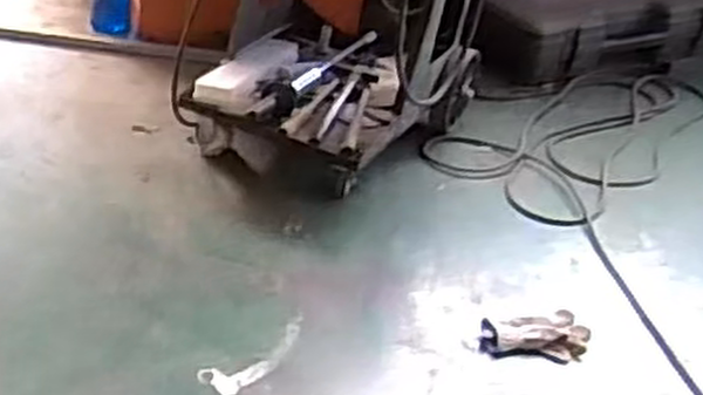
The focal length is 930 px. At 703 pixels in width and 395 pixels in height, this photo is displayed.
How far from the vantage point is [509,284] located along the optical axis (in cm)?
173.9

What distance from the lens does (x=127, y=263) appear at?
1.517 m

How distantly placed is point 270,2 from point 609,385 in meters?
1.064

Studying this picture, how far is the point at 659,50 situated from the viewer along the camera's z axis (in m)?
2.496

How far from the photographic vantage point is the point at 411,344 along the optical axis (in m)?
1.557

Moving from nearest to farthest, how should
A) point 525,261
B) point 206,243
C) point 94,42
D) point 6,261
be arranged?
1. point 6,261
2. point 206,243
3. point 525,261
4. point 94,42

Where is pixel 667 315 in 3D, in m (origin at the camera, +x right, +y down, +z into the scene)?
(0.529, 0.198, 1.782)

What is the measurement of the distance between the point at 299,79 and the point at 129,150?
0.397 meters

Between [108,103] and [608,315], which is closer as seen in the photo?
[608,315]

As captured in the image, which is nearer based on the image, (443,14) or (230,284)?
(230,284)

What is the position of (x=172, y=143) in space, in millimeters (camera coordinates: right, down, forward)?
(-364, -109, 1884)

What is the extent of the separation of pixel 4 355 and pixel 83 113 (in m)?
0.754

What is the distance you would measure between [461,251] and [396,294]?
0.639 feet

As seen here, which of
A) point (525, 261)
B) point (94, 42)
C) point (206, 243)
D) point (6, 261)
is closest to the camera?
point (6, 261)

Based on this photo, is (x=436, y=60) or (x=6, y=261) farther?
(x=436, y=60)

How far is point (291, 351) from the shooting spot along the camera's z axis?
4.810 ft

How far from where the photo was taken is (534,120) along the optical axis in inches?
87.45

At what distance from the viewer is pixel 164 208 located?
166.2cm

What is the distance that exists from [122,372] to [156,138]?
2.194ft

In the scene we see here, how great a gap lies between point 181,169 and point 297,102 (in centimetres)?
27.5

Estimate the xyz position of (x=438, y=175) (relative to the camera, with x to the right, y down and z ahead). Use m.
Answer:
(0.171, -0.048, 1.990)

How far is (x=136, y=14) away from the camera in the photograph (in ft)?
7.244

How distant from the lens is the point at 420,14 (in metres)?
1.842
